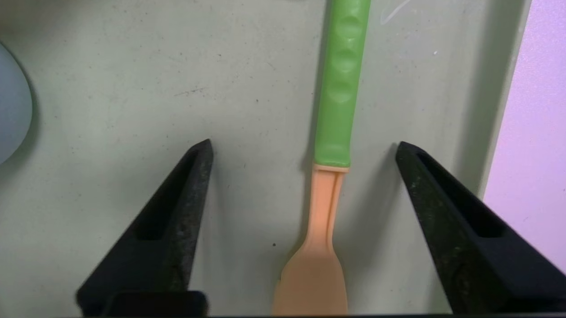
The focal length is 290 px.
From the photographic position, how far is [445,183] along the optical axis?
9.5 centimetres

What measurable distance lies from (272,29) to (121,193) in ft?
0.328

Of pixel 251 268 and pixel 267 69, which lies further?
pixel 251 268

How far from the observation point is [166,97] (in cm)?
12.3

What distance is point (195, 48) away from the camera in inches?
4.66

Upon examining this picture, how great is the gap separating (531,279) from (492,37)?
96 mm

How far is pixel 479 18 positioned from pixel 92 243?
198 mm

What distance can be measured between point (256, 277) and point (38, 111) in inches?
4.88

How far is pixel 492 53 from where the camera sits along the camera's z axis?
0.116 metres

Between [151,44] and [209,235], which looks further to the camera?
[209,235]

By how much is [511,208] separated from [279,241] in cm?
10.9

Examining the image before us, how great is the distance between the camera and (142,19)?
4.56 inches

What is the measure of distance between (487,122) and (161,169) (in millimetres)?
143

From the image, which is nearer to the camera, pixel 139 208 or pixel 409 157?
pixel 409 157

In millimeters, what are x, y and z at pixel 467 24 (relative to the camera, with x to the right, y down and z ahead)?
(73, -53, 114)

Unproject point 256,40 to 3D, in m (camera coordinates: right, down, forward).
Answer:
(-0.011, -0.048, 0.117)

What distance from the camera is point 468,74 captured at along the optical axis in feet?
0.388

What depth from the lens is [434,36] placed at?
0.378ft

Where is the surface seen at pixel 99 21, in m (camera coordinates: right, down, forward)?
(-0.074, -0.055, 0.116)

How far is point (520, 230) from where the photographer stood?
136 millimetres

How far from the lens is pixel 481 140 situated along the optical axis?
0.124m
